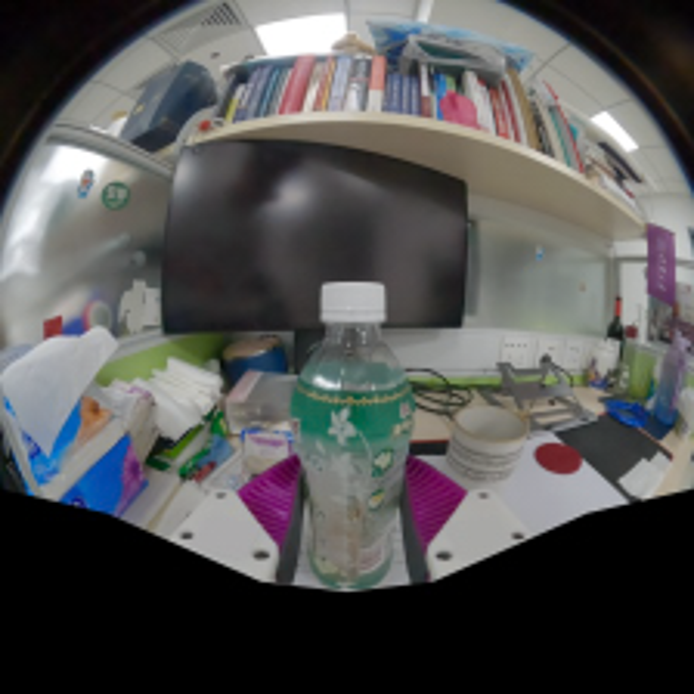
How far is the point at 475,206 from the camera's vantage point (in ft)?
1.702

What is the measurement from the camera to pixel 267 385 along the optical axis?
0.420 metres

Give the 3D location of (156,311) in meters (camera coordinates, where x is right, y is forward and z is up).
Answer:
(-0.305, 0.349, 0.055)

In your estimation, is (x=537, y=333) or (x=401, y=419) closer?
(x=401, y=419)

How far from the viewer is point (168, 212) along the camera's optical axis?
31.3 cm

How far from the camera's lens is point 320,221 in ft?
1.303

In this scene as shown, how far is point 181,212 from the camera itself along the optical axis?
321mm

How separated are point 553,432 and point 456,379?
0.896 ft

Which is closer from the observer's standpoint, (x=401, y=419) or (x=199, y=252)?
(x=401, y=419)

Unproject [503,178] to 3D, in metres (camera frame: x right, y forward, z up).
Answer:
(0.309, 0.391, 0.333)

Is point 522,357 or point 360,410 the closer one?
point 360,410

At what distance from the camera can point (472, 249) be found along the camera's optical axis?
55.8 centimetres

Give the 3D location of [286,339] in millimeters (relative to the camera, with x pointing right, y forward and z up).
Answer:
(-129, 559, 14)

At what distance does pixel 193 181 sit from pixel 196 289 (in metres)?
0.181

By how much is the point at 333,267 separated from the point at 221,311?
18.9 centimetres

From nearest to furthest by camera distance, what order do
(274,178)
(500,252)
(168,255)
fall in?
(168,255) < (274,178) < (500,252)

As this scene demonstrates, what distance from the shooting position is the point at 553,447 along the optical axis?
30.7 centimetres

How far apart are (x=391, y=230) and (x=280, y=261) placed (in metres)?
0.196

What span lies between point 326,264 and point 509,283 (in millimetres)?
458

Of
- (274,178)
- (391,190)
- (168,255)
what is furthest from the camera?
(391,190)

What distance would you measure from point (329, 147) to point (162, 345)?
0.427 meters

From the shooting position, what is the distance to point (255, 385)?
1.345 ft

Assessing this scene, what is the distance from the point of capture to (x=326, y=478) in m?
0.102
